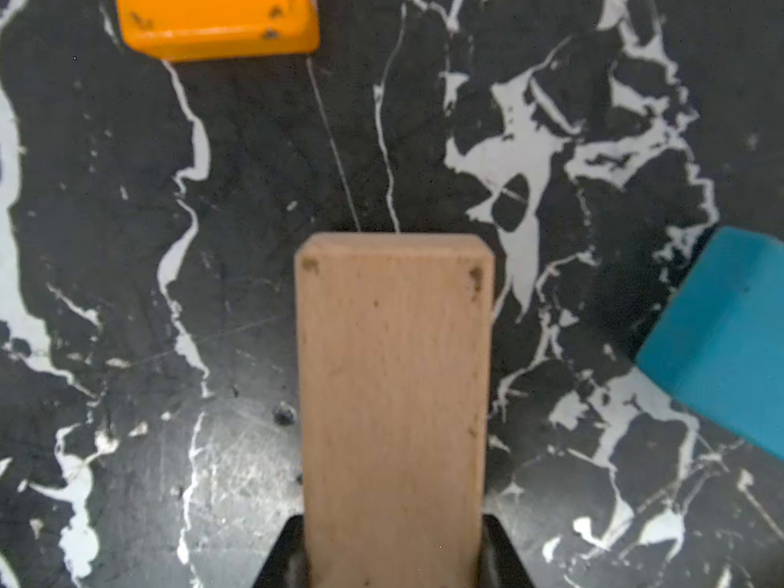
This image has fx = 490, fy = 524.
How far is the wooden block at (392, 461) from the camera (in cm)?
7.6
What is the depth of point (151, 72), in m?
0.086
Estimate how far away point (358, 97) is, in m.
0.087
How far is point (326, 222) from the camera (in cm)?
9.1
